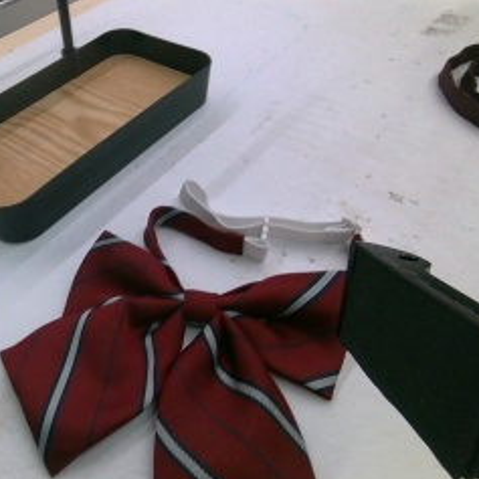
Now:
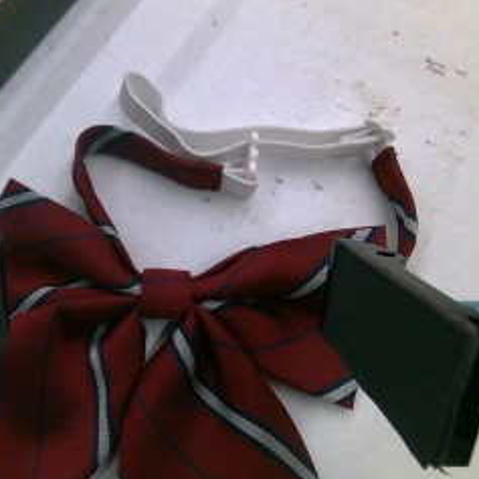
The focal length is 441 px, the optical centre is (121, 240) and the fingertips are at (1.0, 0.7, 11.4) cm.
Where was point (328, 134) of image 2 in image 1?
[317, 224]
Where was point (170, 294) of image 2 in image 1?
[203, 301]
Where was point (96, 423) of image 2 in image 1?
[144, 381]
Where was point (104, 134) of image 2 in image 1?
[167, 212]
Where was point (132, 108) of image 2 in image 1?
[187, 199]
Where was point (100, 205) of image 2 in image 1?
[160, 250]
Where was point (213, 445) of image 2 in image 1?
[227, 405]
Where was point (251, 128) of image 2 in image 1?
[265, 216]
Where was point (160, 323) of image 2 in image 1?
[195, 326]
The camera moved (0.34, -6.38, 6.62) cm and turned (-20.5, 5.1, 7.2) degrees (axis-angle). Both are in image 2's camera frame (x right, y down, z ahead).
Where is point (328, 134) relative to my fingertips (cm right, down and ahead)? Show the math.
Same point in image 1: (317, 224)
Lens distortion: small
With the camera's turn undone = (317, 224) rotated by (20.5, -5.1, -7.2) degrees = (273, 36)
Parallax in y = 36 - 134 = -98 px
Pixels from centre = 36 - 240 = -204 px
Depth = (focal length * move down - pixels from centre * move ahead) / parallax = (441 * (-6.38) - (-204) * 6.62) / (-98) = (-2813.58 - (-1350.48)) / (-98) = -1463.1 / (-98) = 14.9 cm
Right of the camera = (x - centre x) * depth / focal length = (328 - 121) * 14.9 / 441 = 7.0 cm
Down from the camera = (y - centre y) * depth / focal length = (134 - 240) * 14.9 / 441 = -3.6 cm
Offset = (right, down, depth) - fingertips = (7.0, -3.6, 14.9) - (1.0, 0.7, 11.4) = (6.0, -4.3, 3.5) cm
Between the fingers? no
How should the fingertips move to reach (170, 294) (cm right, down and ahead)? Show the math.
Same point in image 1: (203, 301)
Lens distortion: small
With the camera's turn undone = (203, 301) rotated by (20.5, -5.1, -7.2) degrees = (161, 133)
Parallax in y = 133 - 294 = -161 px
Pixels from centre = 133 - 240 = -107 px
Depth = (focal length * move down - pixels from centre * move ahead) / parallax = (441 * (-6.38) - (-107) * 6.62) / (-161) = (-2813.58 - (-708.34)) / (-161) = -2105.24 / (-161) = 13.1 cm
Right of the camera = (x - centre x) * depth / focal length = (170 - 121) * 13.1 / 441 = 1.5 cm
Down from the camera = (y - centre y) * depth / focal length = (294 - 240) * 13.1 / 441 = 1.6 cm
Offset = (right, down, depth) - fingertips = (1.5, 1.6, 13.1) - (1.0, 0.7, 11.4) = (0.5, 0.9, 1.7) cm
Between the fingers? maybe
